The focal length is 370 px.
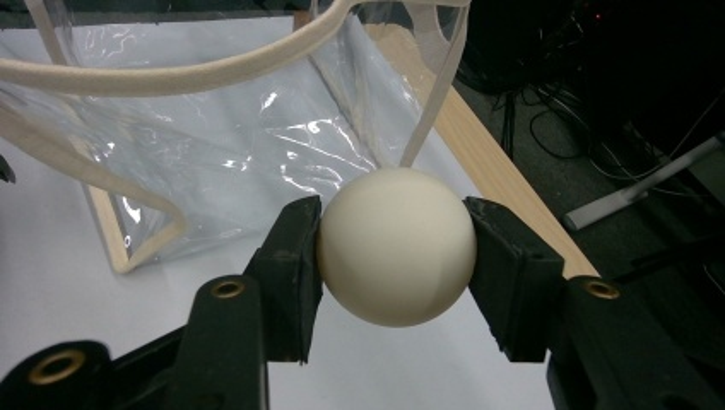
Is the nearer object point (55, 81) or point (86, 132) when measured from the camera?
point (55, 81)

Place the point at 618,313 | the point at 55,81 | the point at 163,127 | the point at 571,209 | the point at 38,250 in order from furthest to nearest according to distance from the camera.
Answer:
the point at 571,209 > the point at 163,127 > the point at 38,250 > the point at 55,81 > the point at 618,313

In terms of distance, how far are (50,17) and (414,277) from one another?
14.55 inches

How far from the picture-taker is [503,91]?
1.59 meters

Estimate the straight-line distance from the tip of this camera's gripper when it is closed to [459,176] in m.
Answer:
0.31

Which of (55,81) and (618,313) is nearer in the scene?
(618,313)

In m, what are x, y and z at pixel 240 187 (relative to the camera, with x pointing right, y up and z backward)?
(-0.106, 0.015, -0.323)

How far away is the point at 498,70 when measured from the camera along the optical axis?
60.66 inches

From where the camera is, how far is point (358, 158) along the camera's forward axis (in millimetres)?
376

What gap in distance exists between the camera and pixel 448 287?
85 mm

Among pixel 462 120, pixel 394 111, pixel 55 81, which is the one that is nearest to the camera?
pixel 55 81

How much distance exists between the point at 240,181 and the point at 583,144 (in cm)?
165.1

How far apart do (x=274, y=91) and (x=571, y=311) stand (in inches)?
14.98

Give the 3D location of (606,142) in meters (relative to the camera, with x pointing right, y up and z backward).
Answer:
(1.041, 0.264, -1.574)

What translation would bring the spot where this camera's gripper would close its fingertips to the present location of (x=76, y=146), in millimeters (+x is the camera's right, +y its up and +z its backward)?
(-132, 32, -47)

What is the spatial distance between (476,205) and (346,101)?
1.109 feet

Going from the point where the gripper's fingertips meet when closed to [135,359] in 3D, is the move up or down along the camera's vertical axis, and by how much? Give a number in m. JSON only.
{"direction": "down", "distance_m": 0.020}

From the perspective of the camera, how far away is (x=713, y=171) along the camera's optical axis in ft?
3.86

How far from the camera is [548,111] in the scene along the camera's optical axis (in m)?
1.63

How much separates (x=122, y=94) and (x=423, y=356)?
0.855ft

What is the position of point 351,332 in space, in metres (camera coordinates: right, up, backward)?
(-0.008, -0.098, -0.283)

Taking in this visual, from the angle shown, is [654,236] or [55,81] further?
[654,236]

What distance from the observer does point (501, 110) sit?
155.7cm

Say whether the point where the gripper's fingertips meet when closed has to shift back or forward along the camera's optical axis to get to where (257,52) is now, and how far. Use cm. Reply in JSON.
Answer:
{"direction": "forward", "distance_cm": 1.8}

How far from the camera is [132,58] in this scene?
362mm

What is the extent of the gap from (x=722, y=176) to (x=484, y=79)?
0.85 m

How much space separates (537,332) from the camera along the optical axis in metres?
0.07
